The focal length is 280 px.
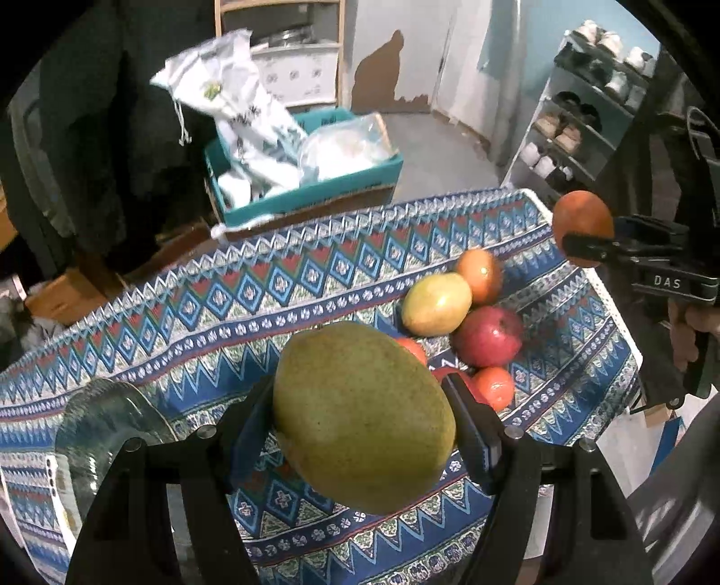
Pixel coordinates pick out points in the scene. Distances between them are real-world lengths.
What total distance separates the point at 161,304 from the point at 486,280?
0.37 meters

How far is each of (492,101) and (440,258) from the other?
4.933 ft

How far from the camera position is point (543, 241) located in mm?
383

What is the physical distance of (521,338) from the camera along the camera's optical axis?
0.812 feet

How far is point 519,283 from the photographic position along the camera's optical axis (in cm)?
34.8

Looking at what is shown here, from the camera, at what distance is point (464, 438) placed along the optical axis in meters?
0.08

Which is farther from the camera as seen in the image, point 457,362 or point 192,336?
point 457,362

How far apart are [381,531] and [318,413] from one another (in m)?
0.20

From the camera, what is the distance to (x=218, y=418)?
0.21 metres

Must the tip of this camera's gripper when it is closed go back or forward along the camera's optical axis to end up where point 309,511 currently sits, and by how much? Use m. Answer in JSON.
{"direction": "forward", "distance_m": 0.047}

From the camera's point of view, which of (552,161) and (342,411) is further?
(552,161)

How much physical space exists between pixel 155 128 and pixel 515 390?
26.91 inches

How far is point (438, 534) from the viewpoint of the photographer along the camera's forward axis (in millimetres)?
173

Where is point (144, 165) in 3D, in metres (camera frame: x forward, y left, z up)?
(0.359, 0.410, 0.265)

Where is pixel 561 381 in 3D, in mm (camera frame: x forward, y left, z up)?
(269, -256, -99)

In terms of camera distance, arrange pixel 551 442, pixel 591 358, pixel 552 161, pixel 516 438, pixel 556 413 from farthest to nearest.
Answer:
pixel 552 161
pixel 591 358
pixel 556 413
pixel 551 442
pixel 516 438

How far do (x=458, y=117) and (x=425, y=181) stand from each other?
2.794 ft

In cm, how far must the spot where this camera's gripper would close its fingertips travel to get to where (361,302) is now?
17.8

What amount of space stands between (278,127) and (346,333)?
1.715 feet

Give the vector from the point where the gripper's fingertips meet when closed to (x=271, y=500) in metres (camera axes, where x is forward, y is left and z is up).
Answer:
(0.046, 0.071, -0.127)

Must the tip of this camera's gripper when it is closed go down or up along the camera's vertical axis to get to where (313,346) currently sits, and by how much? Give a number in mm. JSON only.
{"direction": "up", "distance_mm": 21}

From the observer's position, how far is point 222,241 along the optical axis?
0.42m

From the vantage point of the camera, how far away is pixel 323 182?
1.378 ft

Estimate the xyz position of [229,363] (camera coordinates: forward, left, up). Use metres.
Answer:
(0.235, 0.121, -0.056)

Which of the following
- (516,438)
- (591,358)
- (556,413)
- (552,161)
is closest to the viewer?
(516,438)

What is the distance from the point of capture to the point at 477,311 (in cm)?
27.1
